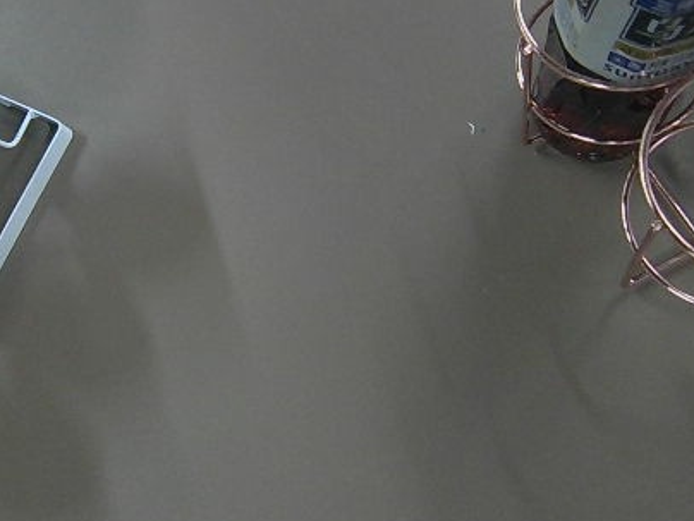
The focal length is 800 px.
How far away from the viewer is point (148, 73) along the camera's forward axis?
19.28 inches

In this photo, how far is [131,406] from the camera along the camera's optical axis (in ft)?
1.45

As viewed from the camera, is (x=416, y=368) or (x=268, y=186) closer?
(x=416, y=368)

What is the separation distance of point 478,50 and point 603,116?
0.12 metres

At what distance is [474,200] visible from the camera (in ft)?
1.41

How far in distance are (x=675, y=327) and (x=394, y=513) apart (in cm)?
16.3

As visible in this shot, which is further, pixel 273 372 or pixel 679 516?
pixel 273 372

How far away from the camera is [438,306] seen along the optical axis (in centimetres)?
42.0

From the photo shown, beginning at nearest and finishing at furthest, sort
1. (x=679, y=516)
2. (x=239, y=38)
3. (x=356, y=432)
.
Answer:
(x=679, y=516), (x=356, y=432), (x=239, y=38)

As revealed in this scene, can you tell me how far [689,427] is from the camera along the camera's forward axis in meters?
0.38

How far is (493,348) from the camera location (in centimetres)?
40.9

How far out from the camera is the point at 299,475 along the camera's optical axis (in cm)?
41.4

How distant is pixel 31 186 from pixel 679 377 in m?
0.38

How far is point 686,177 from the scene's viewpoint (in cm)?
41.0

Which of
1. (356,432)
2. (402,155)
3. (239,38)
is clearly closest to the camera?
(356,432)

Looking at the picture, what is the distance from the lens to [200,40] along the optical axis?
1.599ft

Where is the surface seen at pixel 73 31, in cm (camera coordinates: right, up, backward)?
(-18.0, 15.0, -50.9)

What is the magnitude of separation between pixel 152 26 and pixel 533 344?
30.2cm

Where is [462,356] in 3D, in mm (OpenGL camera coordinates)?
(58, -48, -411)

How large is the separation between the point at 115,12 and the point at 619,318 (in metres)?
0.36

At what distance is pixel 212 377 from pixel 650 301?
22.8 centimetres

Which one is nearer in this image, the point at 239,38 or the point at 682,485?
the point at 682,485

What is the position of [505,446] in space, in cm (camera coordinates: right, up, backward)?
(7.7, -9.0, -39.8)
